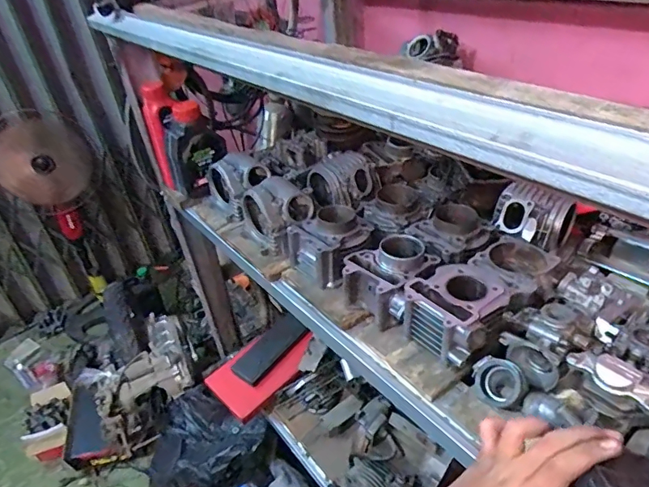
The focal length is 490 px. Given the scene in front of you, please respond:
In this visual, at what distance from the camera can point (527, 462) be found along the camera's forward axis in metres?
0.407

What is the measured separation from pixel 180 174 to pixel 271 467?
92.6 centimetres

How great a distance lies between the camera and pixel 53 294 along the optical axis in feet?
8.082

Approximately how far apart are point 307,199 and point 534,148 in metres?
0.583

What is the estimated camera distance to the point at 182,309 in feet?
7.560

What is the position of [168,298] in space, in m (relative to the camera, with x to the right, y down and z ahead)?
(-0.734, 0.257, 2.287)

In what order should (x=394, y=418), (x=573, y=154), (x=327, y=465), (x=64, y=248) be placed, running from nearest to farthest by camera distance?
(x=573, y=154) < (x=394, y=418) < (x=327, y=465) < (x=64, y=248)

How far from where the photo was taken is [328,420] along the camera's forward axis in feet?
3.966

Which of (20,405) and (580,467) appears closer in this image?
(580,467)

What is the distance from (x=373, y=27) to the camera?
113.9cm

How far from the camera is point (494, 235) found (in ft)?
2.481

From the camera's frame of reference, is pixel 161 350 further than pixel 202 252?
Yes

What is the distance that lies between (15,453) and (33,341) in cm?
56.2

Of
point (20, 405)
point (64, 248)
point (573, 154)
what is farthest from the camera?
point (64, 248)

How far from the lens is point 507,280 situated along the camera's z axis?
0.657 metres

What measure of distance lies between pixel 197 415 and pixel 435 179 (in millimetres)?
1074

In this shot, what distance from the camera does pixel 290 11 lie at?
46.24 inches

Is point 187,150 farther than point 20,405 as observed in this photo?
No

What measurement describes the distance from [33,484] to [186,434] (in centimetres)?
69.6

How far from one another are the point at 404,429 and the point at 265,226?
1.561 feet

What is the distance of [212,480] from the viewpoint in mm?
1387

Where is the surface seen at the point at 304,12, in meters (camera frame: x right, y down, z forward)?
(-0.048, -0.564, 1.185)

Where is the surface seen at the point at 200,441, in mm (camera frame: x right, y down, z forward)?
(-372, 592, 1453)
